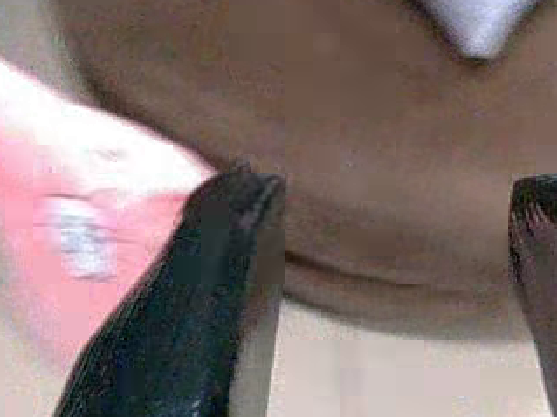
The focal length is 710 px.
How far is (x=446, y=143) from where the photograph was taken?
56.4cm

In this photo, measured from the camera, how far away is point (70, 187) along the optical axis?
0.586 m

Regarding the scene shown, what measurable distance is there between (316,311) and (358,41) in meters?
0.398

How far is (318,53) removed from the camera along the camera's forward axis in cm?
59.0

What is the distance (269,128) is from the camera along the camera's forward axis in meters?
0.587

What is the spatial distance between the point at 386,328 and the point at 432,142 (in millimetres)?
365

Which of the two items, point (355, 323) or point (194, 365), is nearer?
point (194, 365)

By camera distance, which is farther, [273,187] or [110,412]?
[273,187]

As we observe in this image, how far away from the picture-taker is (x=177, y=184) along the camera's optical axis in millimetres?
562

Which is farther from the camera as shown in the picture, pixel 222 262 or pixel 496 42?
pixel 496 42

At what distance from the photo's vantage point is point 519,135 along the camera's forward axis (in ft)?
1.850

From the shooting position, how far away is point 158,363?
0.206ft

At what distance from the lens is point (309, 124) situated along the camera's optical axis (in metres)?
0.579

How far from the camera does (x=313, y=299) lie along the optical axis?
0.846 meters

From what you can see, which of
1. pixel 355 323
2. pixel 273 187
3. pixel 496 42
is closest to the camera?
pixel 273 187

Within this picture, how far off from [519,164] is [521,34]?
12.5cm

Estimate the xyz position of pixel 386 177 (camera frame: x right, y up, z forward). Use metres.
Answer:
(0.088, 0.026, 0.575)

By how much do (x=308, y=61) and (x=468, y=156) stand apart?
0.154m

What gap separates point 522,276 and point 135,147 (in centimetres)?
50.5

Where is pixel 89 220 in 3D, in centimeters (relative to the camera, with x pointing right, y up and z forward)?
(-14.9, -0.8, 58.5)

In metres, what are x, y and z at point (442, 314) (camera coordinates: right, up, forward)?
(0.191, -0.123, 0.833)

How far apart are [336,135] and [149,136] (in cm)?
15.4

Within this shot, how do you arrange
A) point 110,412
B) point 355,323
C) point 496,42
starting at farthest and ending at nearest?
point 355,323
point 496,42
point 110,412
